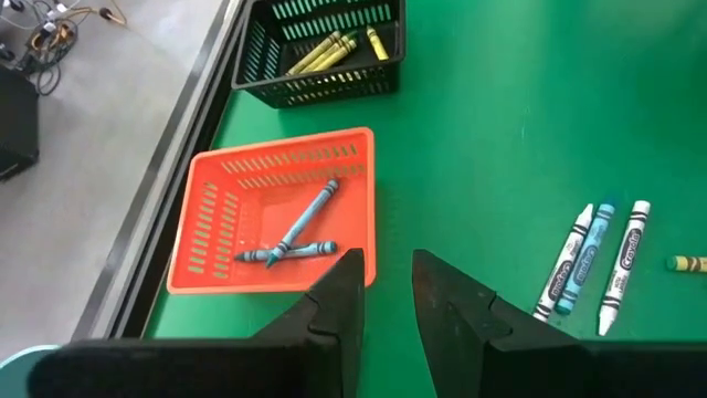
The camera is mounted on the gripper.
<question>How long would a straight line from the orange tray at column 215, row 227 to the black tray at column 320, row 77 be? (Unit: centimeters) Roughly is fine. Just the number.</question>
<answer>15</answer>
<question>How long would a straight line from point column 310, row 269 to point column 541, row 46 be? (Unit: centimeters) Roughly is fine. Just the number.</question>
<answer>27</answer>
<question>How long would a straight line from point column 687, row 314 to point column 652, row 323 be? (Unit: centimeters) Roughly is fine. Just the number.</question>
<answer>2</answer>
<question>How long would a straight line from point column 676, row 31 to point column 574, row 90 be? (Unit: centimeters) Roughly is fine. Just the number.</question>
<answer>9</answer>
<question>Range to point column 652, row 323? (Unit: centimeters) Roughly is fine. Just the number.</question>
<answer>21</answer>
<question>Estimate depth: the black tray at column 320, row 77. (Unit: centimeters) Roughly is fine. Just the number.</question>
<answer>31</answer>
